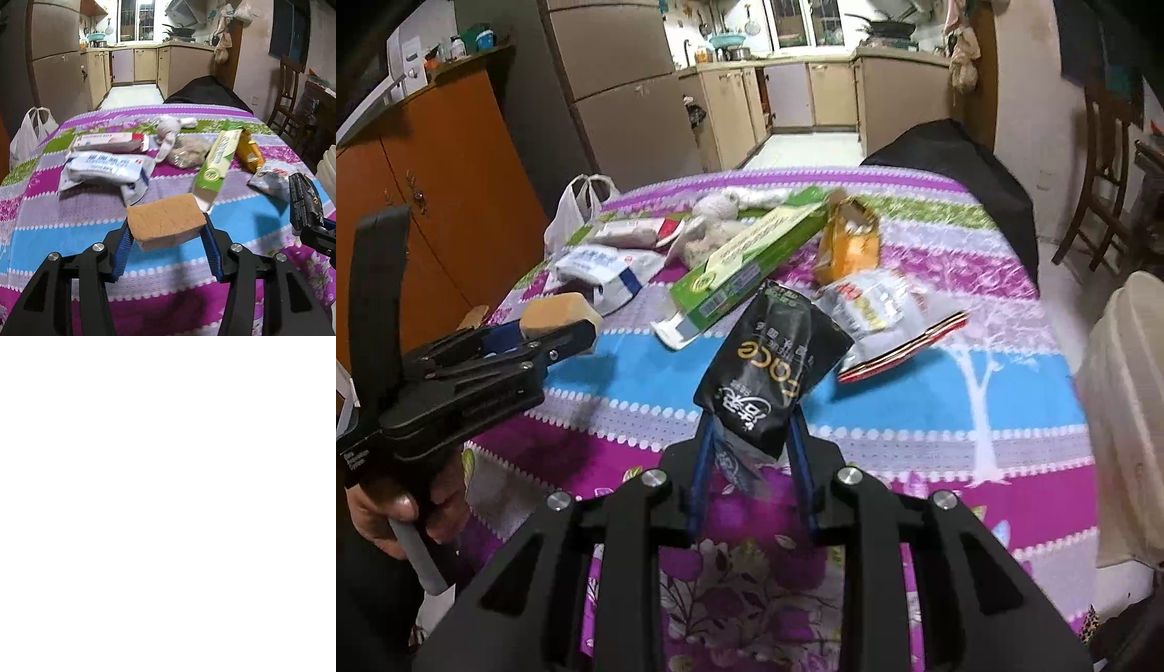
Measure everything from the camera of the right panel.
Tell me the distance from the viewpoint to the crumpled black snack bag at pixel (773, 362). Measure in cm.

~11.8 cm

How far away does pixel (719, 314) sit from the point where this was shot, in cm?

~23.2 cm

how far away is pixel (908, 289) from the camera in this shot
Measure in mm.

~162 mm

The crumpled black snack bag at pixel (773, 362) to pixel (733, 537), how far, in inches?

~3.7 in

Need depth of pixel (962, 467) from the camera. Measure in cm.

~13.5 cm

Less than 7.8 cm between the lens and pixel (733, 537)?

nope

